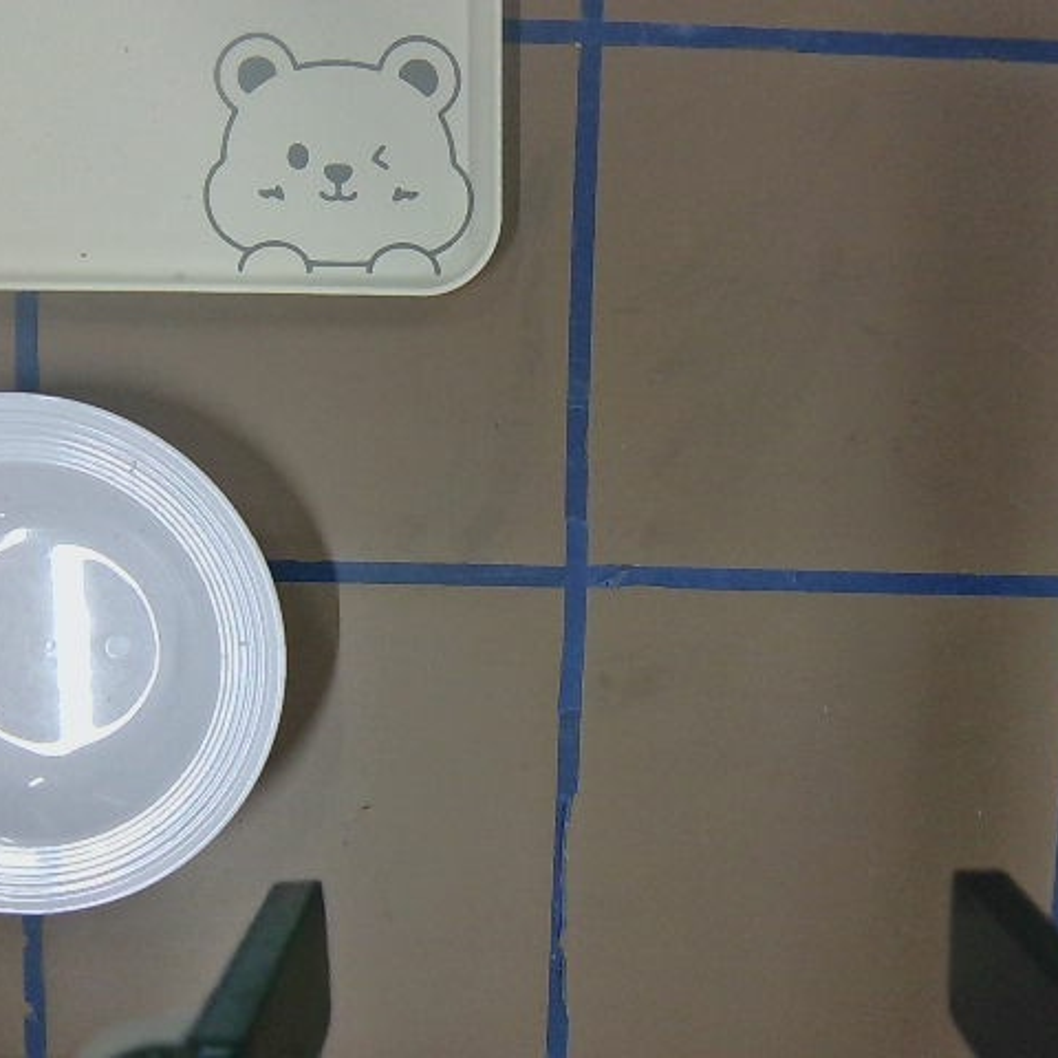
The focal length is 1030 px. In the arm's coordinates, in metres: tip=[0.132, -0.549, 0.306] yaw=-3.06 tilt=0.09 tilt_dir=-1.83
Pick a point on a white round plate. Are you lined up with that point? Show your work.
White round plate: pixel (69, 649)
Going straight down, the gripper lands at: (563, 640)
Offset right in the image ≈ -0.222 m
Offset up in the image ≈ 0.002 m
Image right, in the arm's axes = (cos(yaw), sin(yaw)) = (cos(-3.06), sin(-3.06)) = (-0.997, -0.082)
Image up, in the arm's axes = (-sin(yaw), cos(yaw)) = (0.082, -0.997)
Move = offset right × image right + offset up × image up = -0.222 × (-0.997, -0.082) + 0.002 × (0.082, -0.997) = (0.221, 0.016) m
Goal = tip + move = (0.132, -0.549) + (0.221, 0.016) = (0.353, -0.533) m
Distance to move = √(0.221² + 0.016²) = 0.222 m
Lined up (within 0.02 m)? 0.222 ≥ 0.02, so no
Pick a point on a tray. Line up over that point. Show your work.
Tray: pixel (49, 144)
Going straight down, the gripper lands at: (563, 640)
Offset right in the image ≈ -0.218 m
Offset up in the image ≈ 0.222 m
Image right, in the arm's axes = (cos(yaw), sin(yaw)) = (cos(-3.06), sin(-3.06)) = (-0.997, -0.082)
Image up, in the arm's axes = (-sin(yaw), cos(yaw)) = (0.082, -0.997)
Move = offset right × image right + offset up × image up = -0.218 × (-0.997, -0.082) + 0.222 × (0.082, -0.997) = (0.236, -0.203) m
Goal = tip + move = (0.132, -0.549) + (0.236, -0.203) = (0.368, -0.752) m
Distance to move = √(0.236² + (-0.203)²) = 0.311 m
Lined up before the move (within 0.02 m)? 0.311 ≥ 0.02, so no
